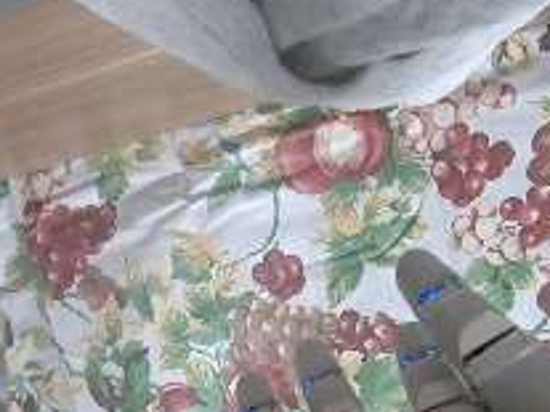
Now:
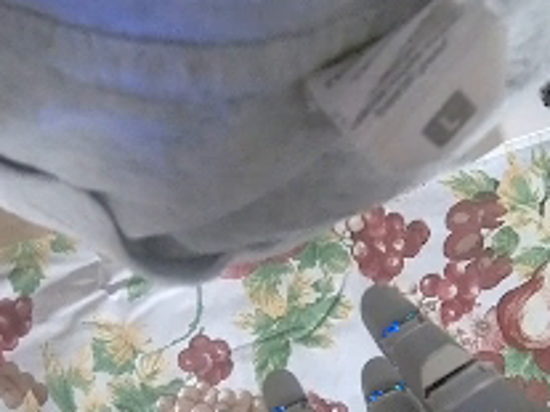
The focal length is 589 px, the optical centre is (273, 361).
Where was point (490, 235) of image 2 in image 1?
out of view
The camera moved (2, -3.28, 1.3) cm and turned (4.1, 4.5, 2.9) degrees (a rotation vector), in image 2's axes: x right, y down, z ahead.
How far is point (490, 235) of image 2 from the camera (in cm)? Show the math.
Same point in image 1: out of view, so can't triangulate
Estimated depth ≈ 54.3 cm
